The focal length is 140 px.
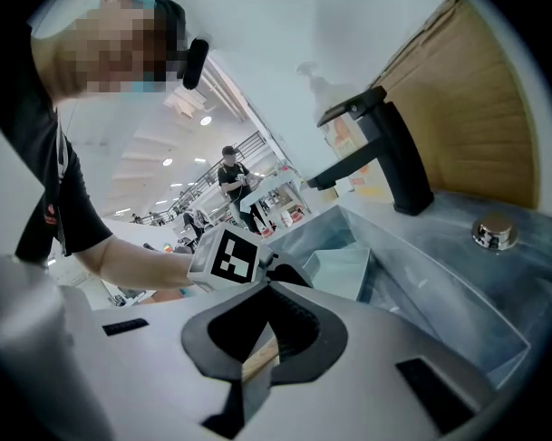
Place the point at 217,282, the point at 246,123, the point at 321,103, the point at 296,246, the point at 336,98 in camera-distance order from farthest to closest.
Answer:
1. the point at 246,123
2. the point at 296,246
3. the point at 321,103
4. the point at 336,98
5. the point at 217,282

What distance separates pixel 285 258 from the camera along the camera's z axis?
23.0 cm

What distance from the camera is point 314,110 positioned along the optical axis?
227 millimetres

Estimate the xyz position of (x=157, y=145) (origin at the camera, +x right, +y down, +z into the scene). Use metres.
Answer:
(-5.013, -3.175, 4.185)

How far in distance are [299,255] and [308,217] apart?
123 millimetres

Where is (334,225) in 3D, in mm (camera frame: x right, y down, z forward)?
(171, 16, 387)

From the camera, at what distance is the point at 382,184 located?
193 mm

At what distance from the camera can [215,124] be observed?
16.844ft

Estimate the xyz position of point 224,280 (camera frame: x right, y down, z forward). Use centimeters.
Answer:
(-5.2, 6.1, 12.7)

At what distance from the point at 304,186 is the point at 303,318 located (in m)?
1.25

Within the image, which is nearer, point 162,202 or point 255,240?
point 255,240

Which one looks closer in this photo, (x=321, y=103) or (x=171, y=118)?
(x=321, y=103)

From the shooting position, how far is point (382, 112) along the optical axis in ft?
0.36

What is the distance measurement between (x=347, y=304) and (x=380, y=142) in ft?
0.55

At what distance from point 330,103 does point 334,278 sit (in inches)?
14.52

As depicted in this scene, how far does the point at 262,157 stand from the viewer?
617.5 cm

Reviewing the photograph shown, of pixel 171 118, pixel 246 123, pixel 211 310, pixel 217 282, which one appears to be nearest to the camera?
pixel 211 310

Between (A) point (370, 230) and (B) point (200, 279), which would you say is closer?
(B) point (200, 279)

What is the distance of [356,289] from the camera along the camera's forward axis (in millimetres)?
247

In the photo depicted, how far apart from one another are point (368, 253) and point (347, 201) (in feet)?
0.47

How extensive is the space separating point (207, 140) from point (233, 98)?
2289 millimetres

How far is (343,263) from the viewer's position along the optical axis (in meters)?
0.33

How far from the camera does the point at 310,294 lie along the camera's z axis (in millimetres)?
84
